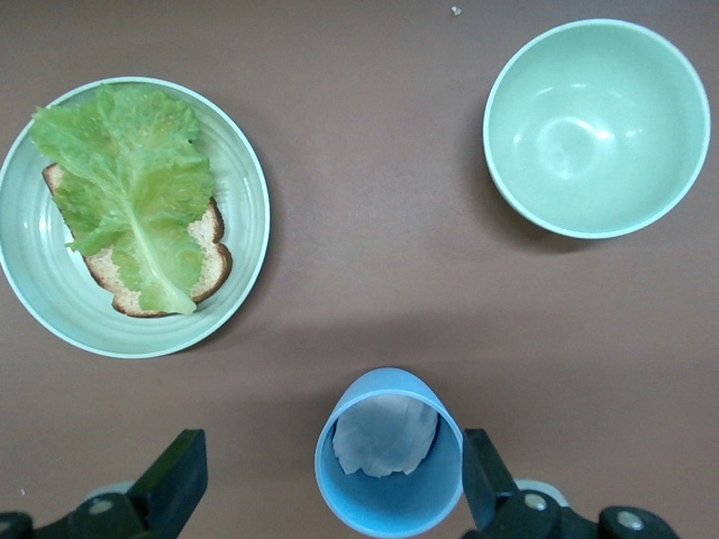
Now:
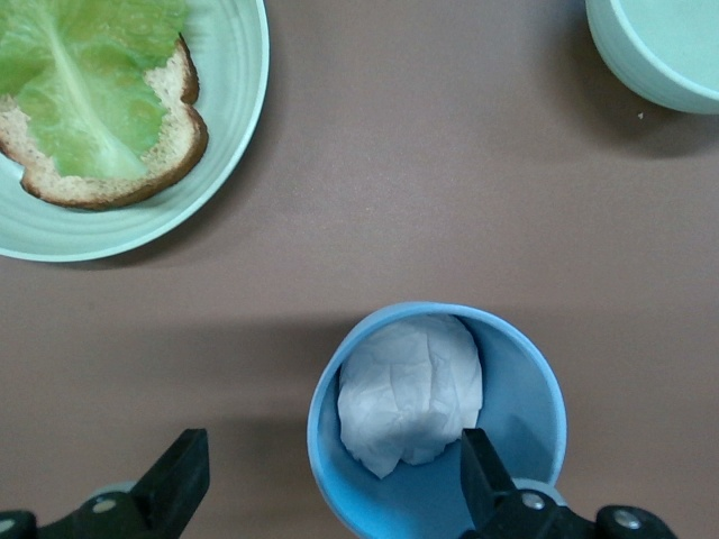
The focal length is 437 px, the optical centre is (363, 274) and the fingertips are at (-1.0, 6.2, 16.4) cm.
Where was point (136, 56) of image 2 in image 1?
[182, 216]
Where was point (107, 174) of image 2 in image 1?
[170, 309]
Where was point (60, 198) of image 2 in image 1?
[137, 312]
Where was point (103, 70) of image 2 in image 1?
[162, 231]
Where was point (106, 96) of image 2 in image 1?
[165, 252]
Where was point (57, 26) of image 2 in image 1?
[133, 208]
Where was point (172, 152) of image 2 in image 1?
[209, 277]
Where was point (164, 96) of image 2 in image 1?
[201, 239]
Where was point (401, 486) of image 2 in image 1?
[376, 492]
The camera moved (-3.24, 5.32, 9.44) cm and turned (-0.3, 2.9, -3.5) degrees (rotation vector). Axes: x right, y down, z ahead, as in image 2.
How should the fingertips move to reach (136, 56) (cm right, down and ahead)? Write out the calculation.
In image 1: (182, 216)
Lens distortion: small
Without the rotation = (182, 216) rotated by (0.3, -2.9, 3.5) degrees = (159, 200)
Shift in y = 200 - 56 = 144 px
Pixels from centre = 200 - 274 = -74 px
Depth = (focal length * move down - pixels from centre * move ahead) / shift = (437 * 5.32 - (-74) * 9.44) / 144 = (2324.84 - (-698.56)) / 144 = 3023.4 / 144 = 21.0 cm
Right of the camera ≈ -11.0 cm
Down from the camera ≈ -10.6 cm
Offset = (right, down, depth) - fingertips = (-11.0, -10.6, 21.0) - (-1.0, 6.2, 16.4) = (-10.0, -16.8, 4.6) cm
Between the fingers? no
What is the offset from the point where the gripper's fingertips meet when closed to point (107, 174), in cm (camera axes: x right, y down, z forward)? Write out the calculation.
In image 1: (170, 309)
Lens distortion: small
Without the rotation = (170, 309) rotated by (0.3, -2.9, 3.5) degrees = (141, 295)
Shift in y = 295 - 174 = 121 px
Pixels from centre = 295 - 274 = 21 px
Depth = (focal length * move down - pixels from centre * move ahead) / shift = (437 * 5.32 - 21 * 9.44) / 121 = (2324.84 - 198.24) / 121 = 2126.6 / 121 = 17.6 cm
Right of the camera = (x - centre x) * depth / focal length = (107 - 363) * 17.6 / 437 = -10.3 cm
Down from the camera = (y - centre y) * depth / focal length = (174 - 274) * 17.6 / 437 = -4.0 cm
Offset = (right, down, depth) - fingertips = (-10.3, -4.0, 17.6) - (-1.0, 6.2, 16.4) = (-9.3, -10.2, 1.2) cm
Between the fingers? no
